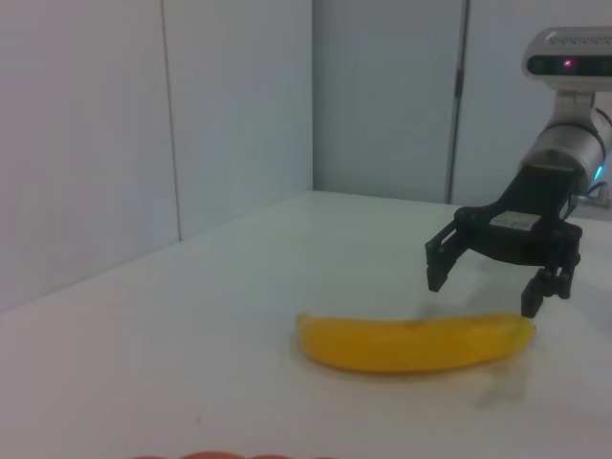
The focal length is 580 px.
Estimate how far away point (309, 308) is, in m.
0.558
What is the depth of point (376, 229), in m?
0.828
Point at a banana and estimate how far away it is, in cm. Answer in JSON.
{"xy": [411, 342], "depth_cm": 43.6}
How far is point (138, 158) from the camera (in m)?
0.688
